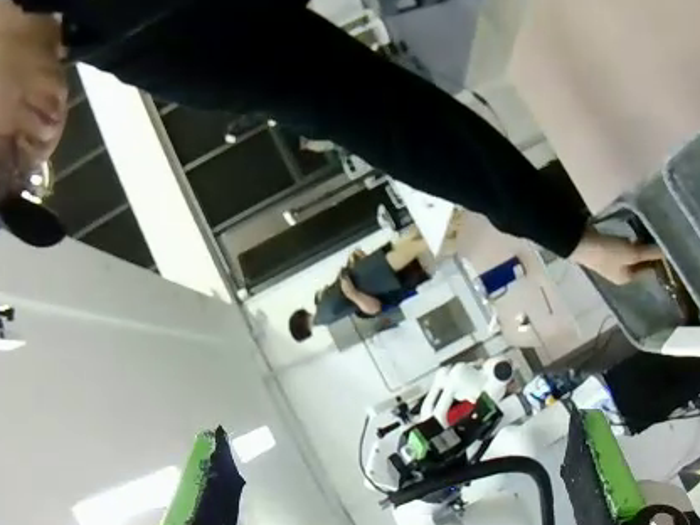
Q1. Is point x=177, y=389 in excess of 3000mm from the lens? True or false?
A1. true

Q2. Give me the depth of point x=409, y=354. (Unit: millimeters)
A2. Maybe 5275mm.

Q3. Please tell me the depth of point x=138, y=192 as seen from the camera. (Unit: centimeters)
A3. Point x=138, y=192 sits about 488.0cm away.

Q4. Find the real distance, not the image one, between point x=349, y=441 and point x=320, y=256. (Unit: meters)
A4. Roughly 1.656m in a straight line.

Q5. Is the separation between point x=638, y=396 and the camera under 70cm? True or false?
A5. false

